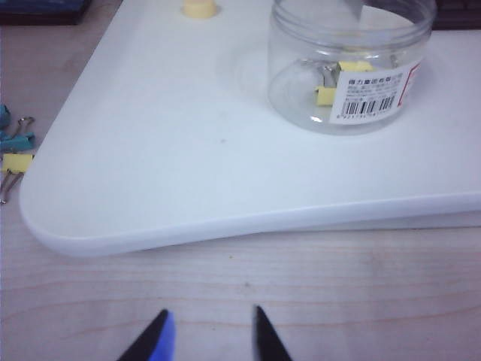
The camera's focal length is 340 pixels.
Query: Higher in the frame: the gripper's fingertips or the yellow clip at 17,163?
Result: the yellow clip at 17,163
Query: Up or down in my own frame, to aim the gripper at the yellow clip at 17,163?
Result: down
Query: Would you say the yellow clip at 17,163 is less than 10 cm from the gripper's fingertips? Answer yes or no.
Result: no
